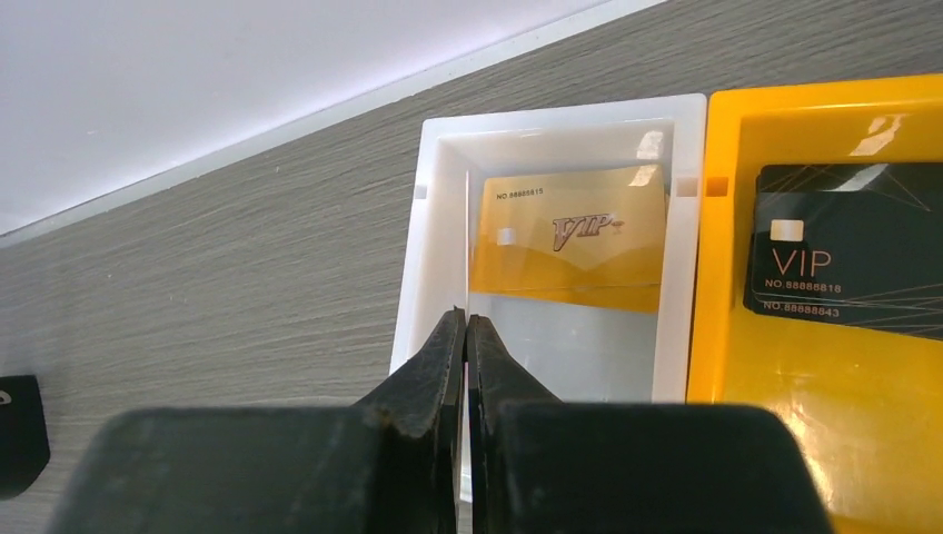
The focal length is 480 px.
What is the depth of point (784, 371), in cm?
21.0
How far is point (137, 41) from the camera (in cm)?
28.9
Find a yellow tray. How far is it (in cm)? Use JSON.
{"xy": [850, 381], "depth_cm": 19.9}
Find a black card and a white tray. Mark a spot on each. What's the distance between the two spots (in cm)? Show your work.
Black card: at (846, 241), depth ≈ 18.2 cm
White tray: at (611, 358), depth ≈ 24.5 cm
Offset in the image plane ≈ 9.2 cm
Depth offset = 24.5 − 18.2 = 6.3 cm
Straight-line distance = √(offset in the image plane² + depth offset²) = √(9.2² + 6.3²) = 11.2 cm
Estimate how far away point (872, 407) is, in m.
0.20
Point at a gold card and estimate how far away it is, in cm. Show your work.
Location: (571, 225)
Opposite edges: (562, 302), (576, 172)
Apparent size = √((576 − 562)² + (302 − 172)²) = 131 px
Actual size ≈ 6.2 cm
Distance from the camera = focal length × actual size / apparent size = 480 × 6.2 / 131 = 22.7 cm
